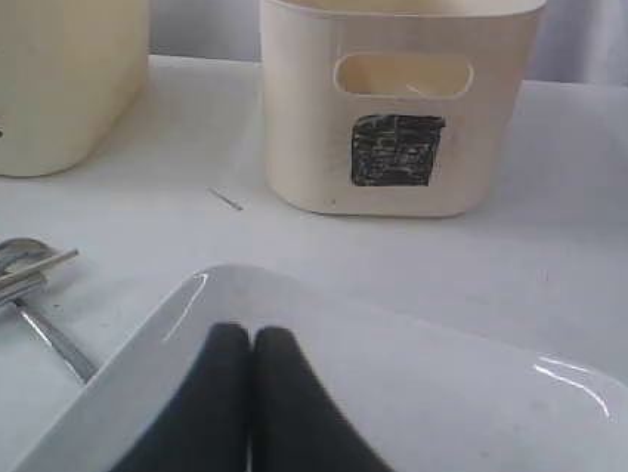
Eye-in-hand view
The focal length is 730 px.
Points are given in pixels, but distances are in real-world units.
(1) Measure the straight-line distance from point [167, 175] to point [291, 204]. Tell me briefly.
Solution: Close to 102 millimeters.
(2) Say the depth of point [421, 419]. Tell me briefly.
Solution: Roughly 359 millimeters from the viewpoint.
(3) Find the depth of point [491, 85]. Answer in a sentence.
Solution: Point [491, 85] sits about 434 millimeters away.
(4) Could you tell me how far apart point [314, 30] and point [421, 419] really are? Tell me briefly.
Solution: roughly 215 millimeters
